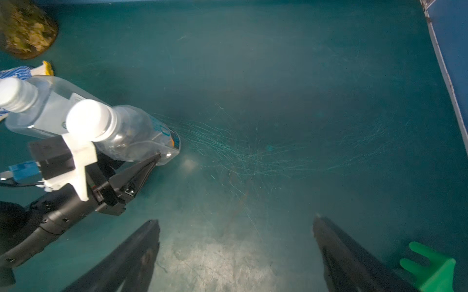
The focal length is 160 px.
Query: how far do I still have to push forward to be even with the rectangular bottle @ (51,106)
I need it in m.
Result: Approx. 0.169 m.
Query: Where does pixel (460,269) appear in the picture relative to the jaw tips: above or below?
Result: In the picture, pixel (460,269) is below the jaw tips.
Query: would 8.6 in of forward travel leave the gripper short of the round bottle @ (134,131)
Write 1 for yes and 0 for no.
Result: 0
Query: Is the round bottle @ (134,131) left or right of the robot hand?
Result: Pretty sure it's left.
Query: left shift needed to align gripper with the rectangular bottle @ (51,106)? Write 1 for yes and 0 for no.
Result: 1
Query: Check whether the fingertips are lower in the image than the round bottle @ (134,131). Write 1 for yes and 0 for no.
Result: 1.
